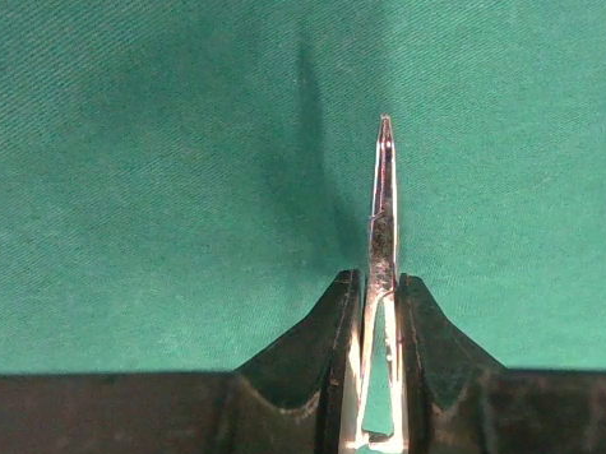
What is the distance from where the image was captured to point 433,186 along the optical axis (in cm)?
13.8

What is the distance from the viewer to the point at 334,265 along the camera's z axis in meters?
0.153

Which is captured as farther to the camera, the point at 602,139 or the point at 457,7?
the point at 602,139

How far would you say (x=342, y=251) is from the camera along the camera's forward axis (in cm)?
15.0

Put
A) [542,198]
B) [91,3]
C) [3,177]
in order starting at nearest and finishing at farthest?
1. [91,3]
2. [3,177]
3. [542,198]

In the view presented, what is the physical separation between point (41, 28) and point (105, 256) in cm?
5.7

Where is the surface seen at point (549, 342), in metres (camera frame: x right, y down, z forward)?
(0.091, 0.043, 0.194)

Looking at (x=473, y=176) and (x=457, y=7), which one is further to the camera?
(x=473, y=176)

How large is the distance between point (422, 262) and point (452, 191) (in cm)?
2.6

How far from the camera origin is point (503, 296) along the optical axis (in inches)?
6.77

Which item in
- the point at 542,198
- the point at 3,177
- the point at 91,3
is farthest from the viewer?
the point at 542,198

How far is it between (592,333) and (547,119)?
0.107 metres

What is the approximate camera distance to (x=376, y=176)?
0.126 m

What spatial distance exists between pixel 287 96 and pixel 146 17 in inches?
1.19

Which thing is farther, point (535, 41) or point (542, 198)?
point (542, 198)

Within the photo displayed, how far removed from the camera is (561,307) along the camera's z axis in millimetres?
181

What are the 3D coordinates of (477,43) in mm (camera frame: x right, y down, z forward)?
(37, -39, 113)

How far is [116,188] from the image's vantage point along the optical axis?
0.419 feet

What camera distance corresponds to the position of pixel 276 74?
113 millimetres

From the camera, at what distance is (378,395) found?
19.4 cm

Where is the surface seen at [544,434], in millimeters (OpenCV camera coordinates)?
(14, 12, 30)

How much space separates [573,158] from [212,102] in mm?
92

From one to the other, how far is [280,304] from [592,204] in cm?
9.5
